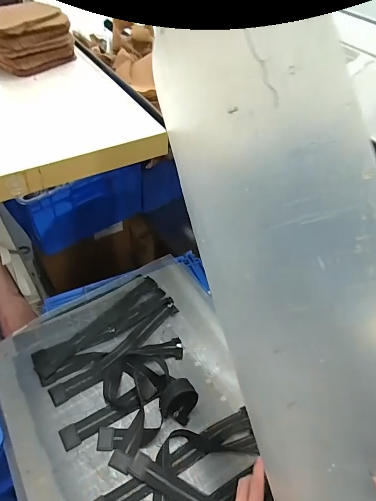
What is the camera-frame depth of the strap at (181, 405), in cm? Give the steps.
Opposite edges: (185, 378), (166, 419)
Physical span across the line of sight: about 7.6 cm
Apparent span = sqrt((185 - 166)^2 + (419 - 378)^2) = 45 px
Focal length: about 340 px
Distance from the camera = focal length * physical span / apparent span = 340 * 7.6 / 45 = 57.4 cm
